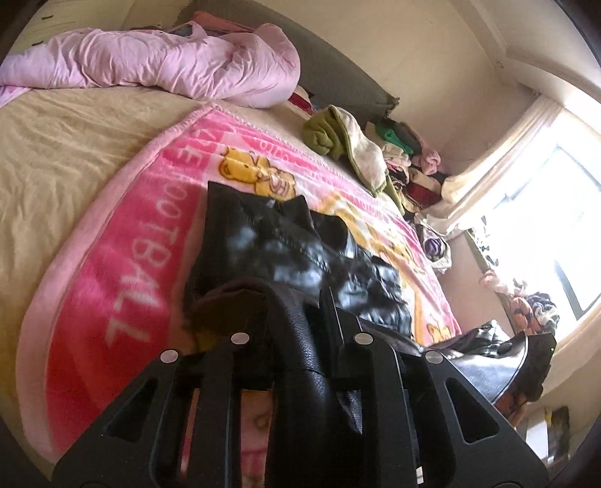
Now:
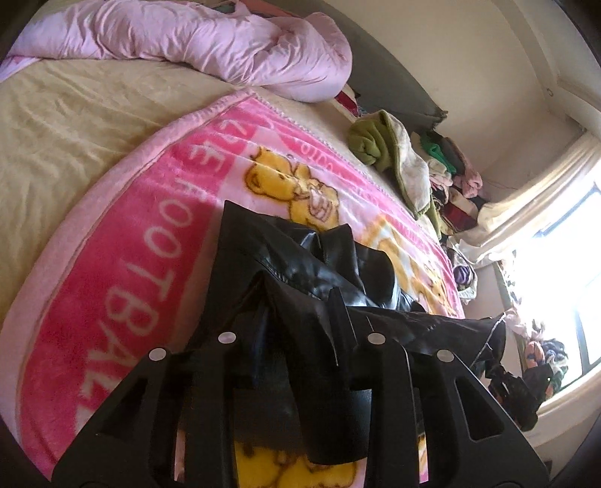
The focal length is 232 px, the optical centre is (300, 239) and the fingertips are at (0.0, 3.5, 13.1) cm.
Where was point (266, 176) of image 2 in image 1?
[235, 166]
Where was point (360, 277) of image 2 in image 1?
[316, 229]
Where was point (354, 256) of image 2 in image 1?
[308, 215]
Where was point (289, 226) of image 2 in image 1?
[255, 196]
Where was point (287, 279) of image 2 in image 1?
[255, 223]
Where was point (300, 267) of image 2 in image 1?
[265, 216]
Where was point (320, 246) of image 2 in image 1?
[280, 209]
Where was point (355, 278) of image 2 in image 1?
[310, 228]
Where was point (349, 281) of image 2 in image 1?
[305, 229]
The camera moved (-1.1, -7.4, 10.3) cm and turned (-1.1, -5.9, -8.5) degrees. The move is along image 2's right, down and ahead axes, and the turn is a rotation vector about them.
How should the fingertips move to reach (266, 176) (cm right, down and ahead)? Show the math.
Match in image 1: (235, 166)
Lens distortion: too large to triangulate
Depth ≈ 34.6 cm
Right of the camera ≈ -5.2 cm
Down from the camera ≈ -9.6 cm
Offset = (right, down, depth) - fingertips = (-5.2, -9.6, 34.6) - (0.0, 3.5, 13.1) = (-5.2, -13.1, 21.5) cm
Would the fingertips close on that exact spot? no
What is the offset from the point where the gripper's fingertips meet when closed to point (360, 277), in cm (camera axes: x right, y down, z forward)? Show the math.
Match in image 1: (316, 229)
Lens distortion: small
Corrected for the turn = (316, 229) rotated by (1.1, 5.9, 8.5) degrees = (342, 229)
Disparity in y = 229 - 277 = -48 px
Pixels from centre = 229 - 239 = -10 px
Depth = (focal length · move down - pixels from centre · move ahead) / disparity = (232 · (-7.4) - (-10) · 10.3) / (-48) = (-1716.8 - (-103)) / (-48) = -1613.8 / (-48) = 33.6 cm
Right of the camera ≈ 9.0 cm
Down from the camera ≈ 5.8 cm
Offset = (right, down, depth) - fingertips = (9.0, 5.8, 33.6) - (0.0, 3.5, 13.1) = (9.0, 2.3, 20.5) cm
Would the fingertips close on that exact spot? no
